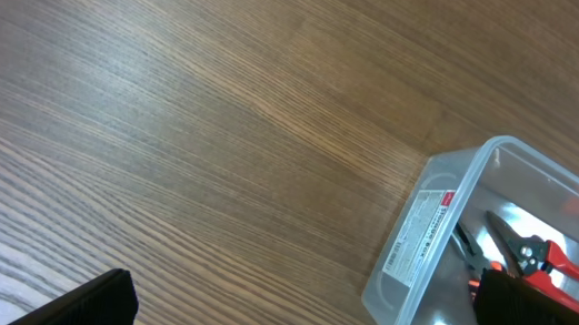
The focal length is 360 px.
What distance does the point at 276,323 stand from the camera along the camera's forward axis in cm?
32.5

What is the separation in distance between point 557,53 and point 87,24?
0.47m

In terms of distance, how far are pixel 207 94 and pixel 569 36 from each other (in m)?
0.40

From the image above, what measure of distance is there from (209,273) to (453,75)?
0.30 metres

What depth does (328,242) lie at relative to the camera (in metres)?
0.33

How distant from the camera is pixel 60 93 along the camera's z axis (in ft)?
0.99

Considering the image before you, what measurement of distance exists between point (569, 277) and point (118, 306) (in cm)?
45.4

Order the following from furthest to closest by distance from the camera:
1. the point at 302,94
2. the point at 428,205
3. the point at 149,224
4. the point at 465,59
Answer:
the point at 465,59 → the point at 302,94 → the point at 149,224 → the point at 428,205

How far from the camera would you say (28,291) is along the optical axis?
29.7 centimetres

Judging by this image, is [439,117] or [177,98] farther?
[439,117]

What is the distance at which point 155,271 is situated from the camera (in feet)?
1.02

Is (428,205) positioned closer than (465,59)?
Yes

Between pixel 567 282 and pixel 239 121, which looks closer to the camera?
pixel 239 121

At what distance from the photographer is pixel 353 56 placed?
1.123 feet

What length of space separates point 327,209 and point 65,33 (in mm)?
268

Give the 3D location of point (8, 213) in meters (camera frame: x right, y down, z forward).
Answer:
(-0.222, 0.040, 0.295)

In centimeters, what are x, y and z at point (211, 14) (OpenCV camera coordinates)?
(-6.9, -13.2, 32.3)

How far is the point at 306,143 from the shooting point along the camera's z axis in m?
0.33

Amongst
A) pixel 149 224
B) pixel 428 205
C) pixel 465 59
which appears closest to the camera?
pixel 428 205

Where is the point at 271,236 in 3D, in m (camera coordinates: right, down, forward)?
(-0.015, 0.067, 0.326)

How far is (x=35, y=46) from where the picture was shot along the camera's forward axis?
0.30m

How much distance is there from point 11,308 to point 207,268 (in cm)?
15.2

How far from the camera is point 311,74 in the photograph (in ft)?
1.10
